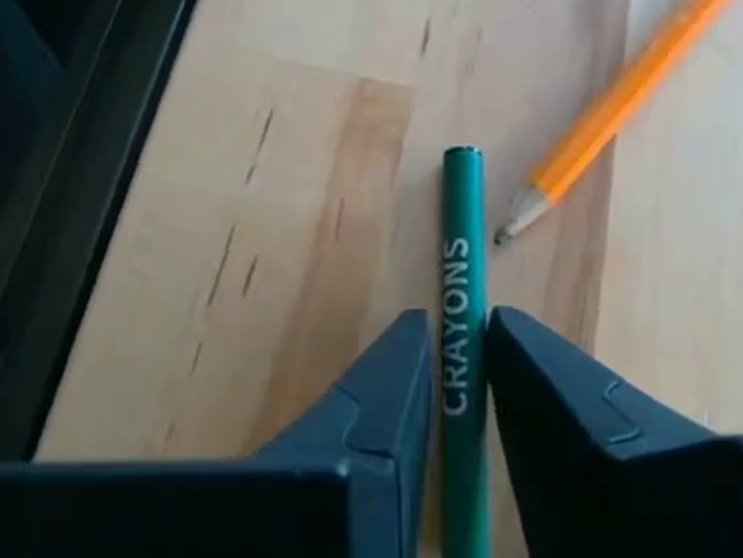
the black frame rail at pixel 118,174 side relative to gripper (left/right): left
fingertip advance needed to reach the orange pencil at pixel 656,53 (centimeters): 1.4
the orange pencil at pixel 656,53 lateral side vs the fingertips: right
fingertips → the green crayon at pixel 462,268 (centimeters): 2.4
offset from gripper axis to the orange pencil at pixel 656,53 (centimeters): right 3.4, then up 4.8
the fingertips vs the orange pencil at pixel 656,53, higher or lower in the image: lower
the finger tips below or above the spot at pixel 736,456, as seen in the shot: above
